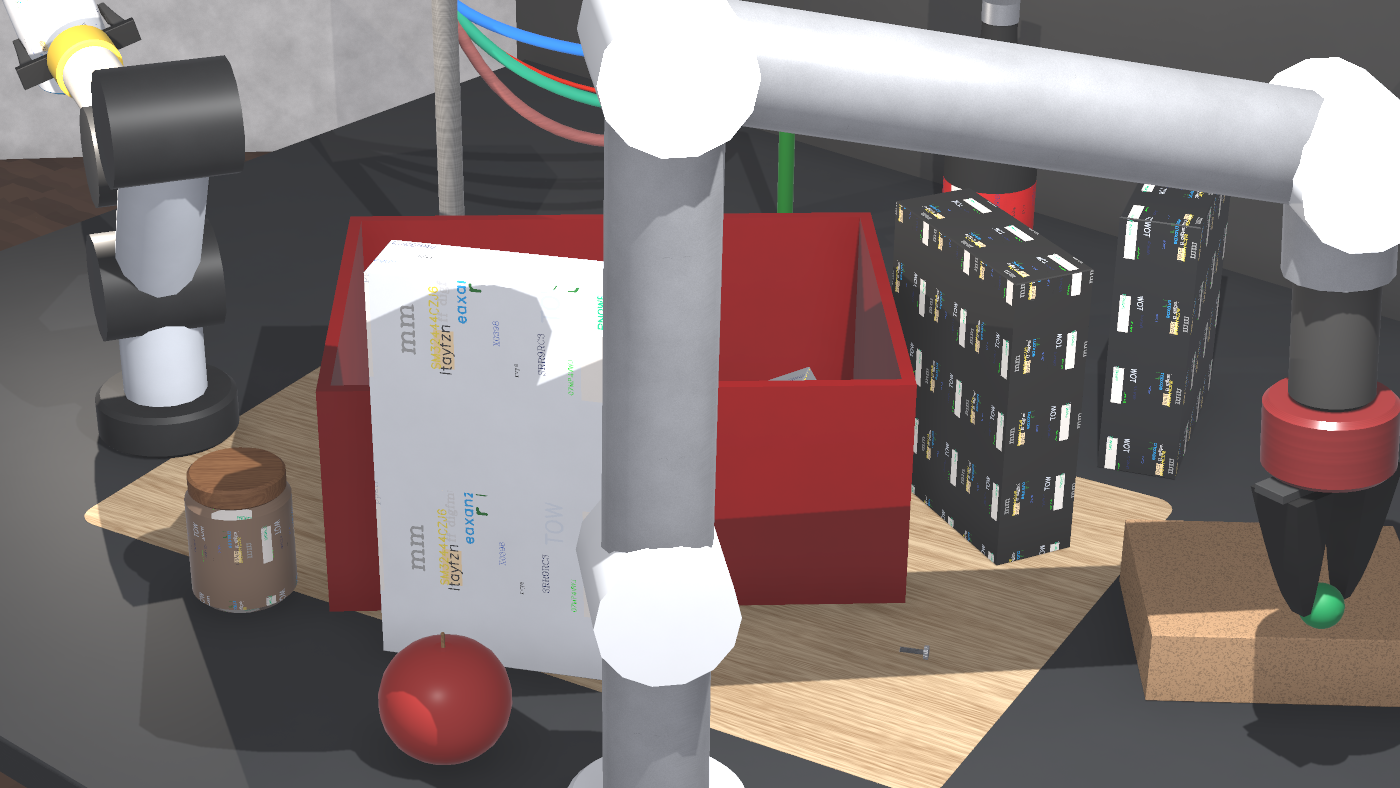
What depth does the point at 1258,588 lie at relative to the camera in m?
1.72

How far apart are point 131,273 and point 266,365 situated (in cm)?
23.5

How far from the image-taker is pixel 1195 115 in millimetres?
1375

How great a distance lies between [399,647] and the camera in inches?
68.24

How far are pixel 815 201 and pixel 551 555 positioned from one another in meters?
0.86

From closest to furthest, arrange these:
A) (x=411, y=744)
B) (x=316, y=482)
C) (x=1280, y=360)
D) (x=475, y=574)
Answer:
1. (x=411, y=744)
2. (x=475, y=574)
3. (x=316, y=482)
4. (x=1280, y=360)

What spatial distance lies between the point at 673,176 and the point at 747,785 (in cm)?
45.3

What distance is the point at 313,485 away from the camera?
194.4 cm

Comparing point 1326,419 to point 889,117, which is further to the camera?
point 1326,419

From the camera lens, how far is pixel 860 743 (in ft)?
5.40

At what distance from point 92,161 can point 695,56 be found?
935 mm

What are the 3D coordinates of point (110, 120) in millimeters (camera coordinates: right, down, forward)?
(-398, -185, 1739)

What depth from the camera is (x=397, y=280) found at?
5.281 ft

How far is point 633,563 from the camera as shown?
4.652 feet

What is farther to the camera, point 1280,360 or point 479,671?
point 1280,360

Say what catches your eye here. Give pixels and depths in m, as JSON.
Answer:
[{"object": "jar", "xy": [240, 530], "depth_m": 1.744}]

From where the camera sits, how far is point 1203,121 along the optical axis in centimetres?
137.5

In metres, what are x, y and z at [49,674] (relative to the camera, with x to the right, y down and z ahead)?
(-0.431, 0.186, 1.709)
